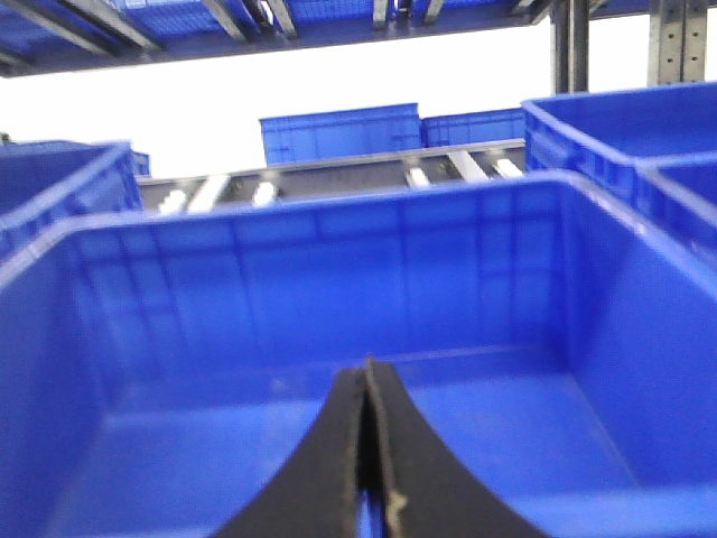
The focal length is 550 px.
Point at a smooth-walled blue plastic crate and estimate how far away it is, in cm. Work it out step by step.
Pixel: (327, 135)
Opposite edges: (263, 142), (419, 126)
Span in the image = √((419 - 263)² + (142 - 126)²) = 157 px
Actual span ≈ 39.5 cm
Depth = focal length · actual span / span in the image = 550 · 39.5 / 157 = 138.4 cm
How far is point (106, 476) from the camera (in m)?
0.409
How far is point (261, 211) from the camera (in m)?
0.440
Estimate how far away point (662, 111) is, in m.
0.728
